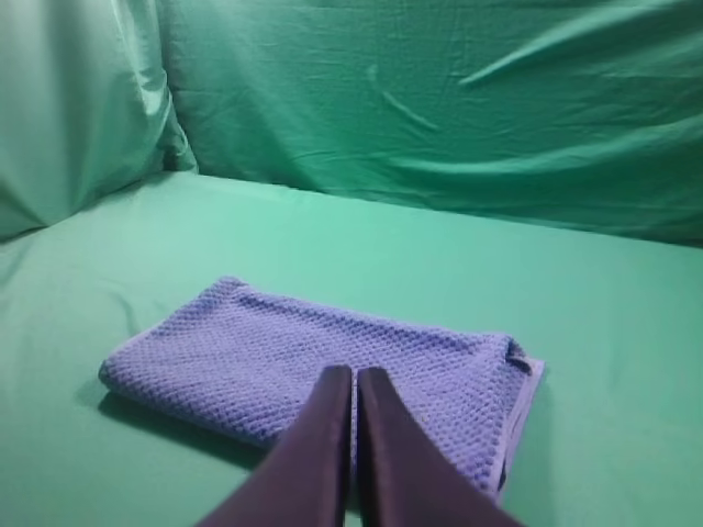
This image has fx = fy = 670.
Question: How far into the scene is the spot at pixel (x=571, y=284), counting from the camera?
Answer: About 75.2 cm.

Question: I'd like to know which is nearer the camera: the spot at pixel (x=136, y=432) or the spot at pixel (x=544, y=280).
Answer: The spot at pixel (x=136, y=432).

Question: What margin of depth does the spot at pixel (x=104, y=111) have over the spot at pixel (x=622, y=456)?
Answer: About 52.8 cm.

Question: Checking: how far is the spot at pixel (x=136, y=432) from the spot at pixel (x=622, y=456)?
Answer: About 39.7 cm.

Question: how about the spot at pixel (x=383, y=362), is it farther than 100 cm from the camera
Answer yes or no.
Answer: No.

